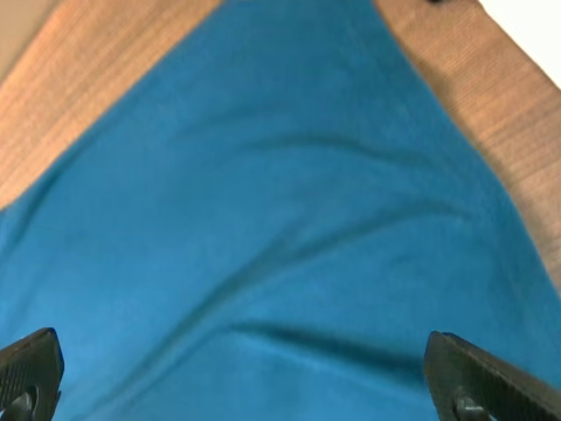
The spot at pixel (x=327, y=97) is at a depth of 30.5 centimetres.
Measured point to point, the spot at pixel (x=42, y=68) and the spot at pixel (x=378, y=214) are 39.9 centimetres apart.
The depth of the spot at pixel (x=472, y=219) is 27.7 centimetres.
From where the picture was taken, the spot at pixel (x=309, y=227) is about 31.7 centimetres away.
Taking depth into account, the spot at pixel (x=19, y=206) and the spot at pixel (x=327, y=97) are 37.3 centimetres apart.
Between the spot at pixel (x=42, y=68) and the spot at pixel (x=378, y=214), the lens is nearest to the spot at pixel (x=378, y=214).
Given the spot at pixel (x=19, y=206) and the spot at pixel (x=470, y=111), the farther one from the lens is the spot at pixel (x=19, y=206).
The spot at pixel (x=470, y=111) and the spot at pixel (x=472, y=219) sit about 7.6 centimetres from each other.
